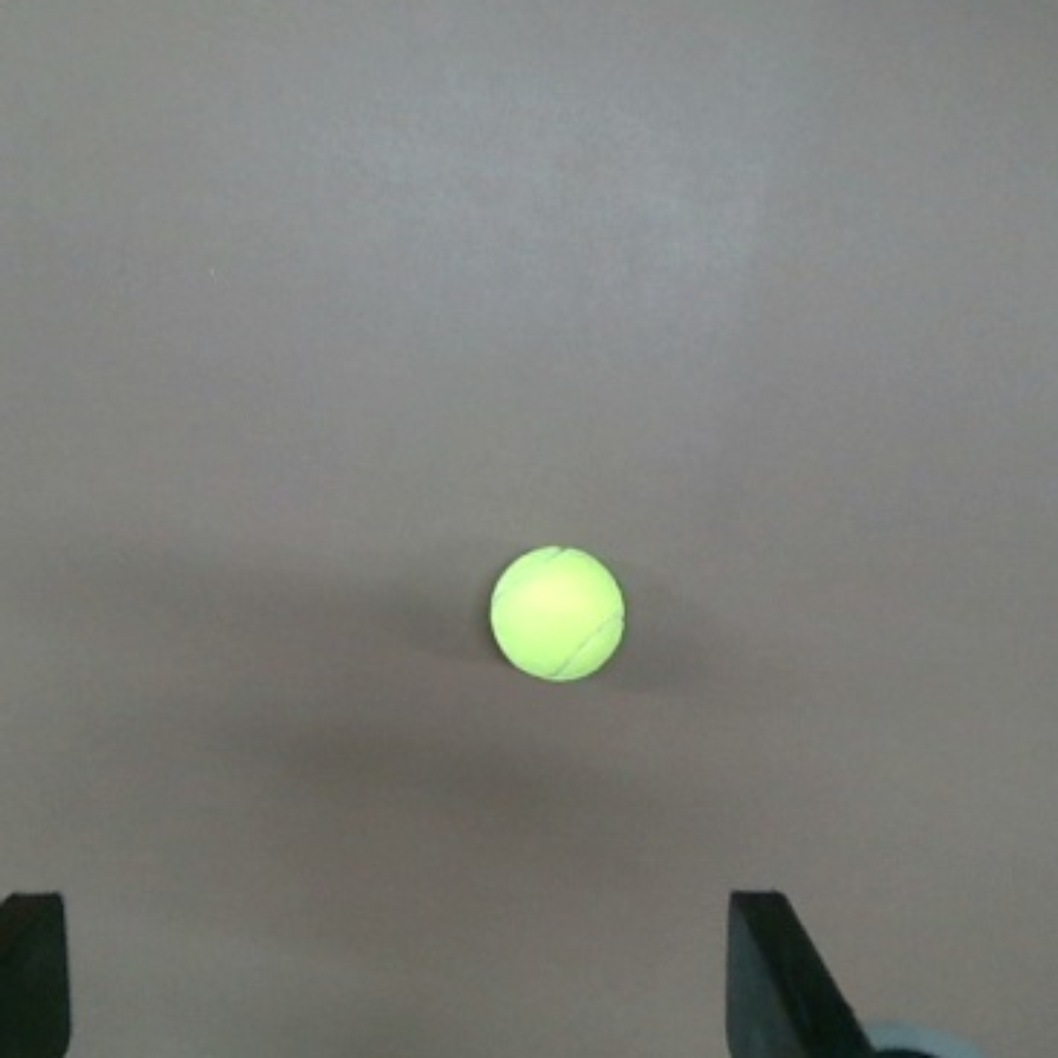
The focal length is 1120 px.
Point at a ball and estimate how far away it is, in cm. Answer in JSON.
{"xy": [556, 614], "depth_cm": 53.6}
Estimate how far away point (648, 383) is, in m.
0.57
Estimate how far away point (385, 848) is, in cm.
60.3
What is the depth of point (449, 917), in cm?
60.7
